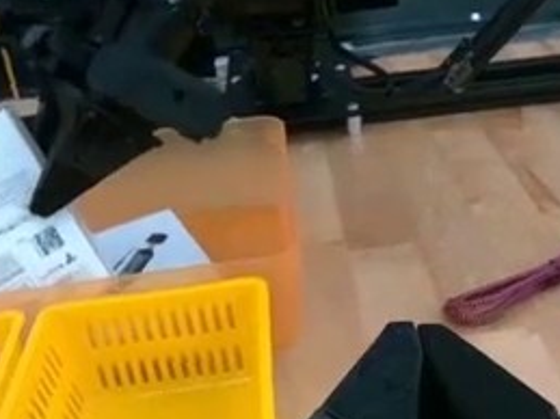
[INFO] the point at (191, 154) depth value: 51.8 centimeters
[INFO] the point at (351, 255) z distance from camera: 45.6 centimeters
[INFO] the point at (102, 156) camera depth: 39.0 centimeters
